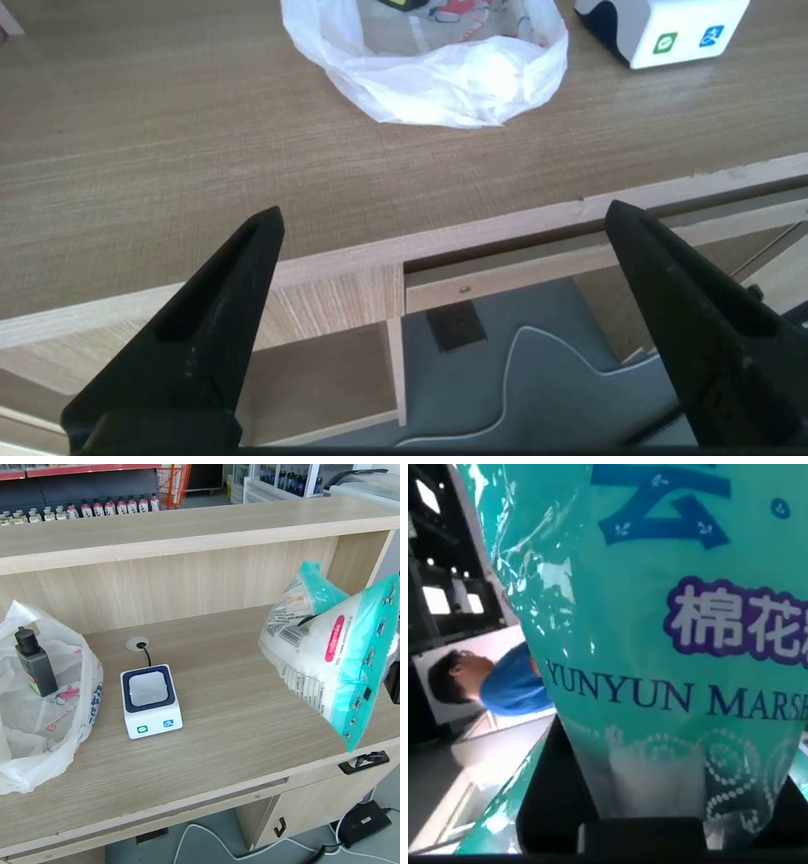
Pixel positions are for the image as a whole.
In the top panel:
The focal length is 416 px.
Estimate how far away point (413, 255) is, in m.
0.270
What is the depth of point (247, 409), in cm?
75.0
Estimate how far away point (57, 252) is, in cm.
25.4
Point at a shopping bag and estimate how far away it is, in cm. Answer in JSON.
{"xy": [434, 57], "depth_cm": 26.1}
